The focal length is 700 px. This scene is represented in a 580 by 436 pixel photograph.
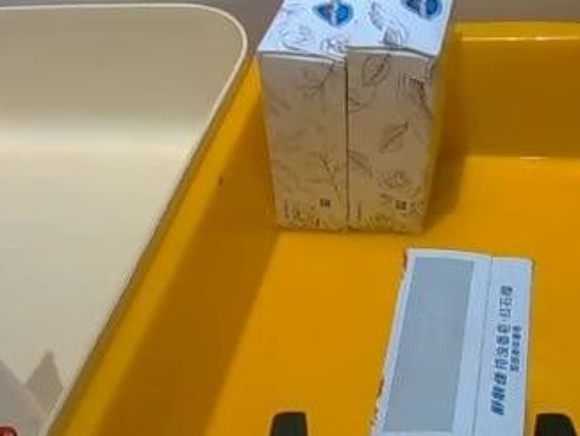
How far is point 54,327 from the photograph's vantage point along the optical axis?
34.5cm

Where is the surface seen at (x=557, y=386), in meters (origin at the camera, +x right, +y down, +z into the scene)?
(0.105, 0.066, 0.262)

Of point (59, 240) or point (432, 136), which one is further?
point (59, 240)

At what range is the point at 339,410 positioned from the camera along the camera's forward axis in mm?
277

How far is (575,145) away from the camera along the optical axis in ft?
1.112

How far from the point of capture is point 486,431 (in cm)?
15.1

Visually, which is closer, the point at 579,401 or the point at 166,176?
the point at 579,401

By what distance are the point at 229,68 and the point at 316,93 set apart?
0.101 m

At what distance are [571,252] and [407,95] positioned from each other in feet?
0.351

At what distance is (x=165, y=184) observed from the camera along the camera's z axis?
0.403 m

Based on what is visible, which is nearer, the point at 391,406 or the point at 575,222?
the point at 391,406

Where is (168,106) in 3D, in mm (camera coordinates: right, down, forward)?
(-66, -61, 413)

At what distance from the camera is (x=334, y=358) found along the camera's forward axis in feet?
0.966

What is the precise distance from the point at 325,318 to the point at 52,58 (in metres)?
0.225

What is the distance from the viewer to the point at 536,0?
1.053 feet

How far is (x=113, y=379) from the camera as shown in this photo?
223mm

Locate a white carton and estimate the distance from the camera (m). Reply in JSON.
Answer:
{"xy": [452, 356], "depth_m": 0.163}

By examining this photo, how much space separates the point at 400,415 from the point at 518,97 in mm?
220
